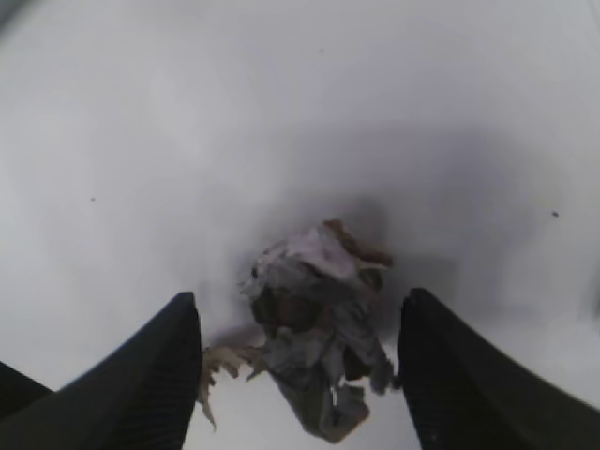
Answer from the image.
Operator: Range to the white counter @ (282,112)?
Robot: 111 mm.
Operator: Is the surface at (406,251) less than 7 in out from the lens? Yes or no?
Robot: Yes.
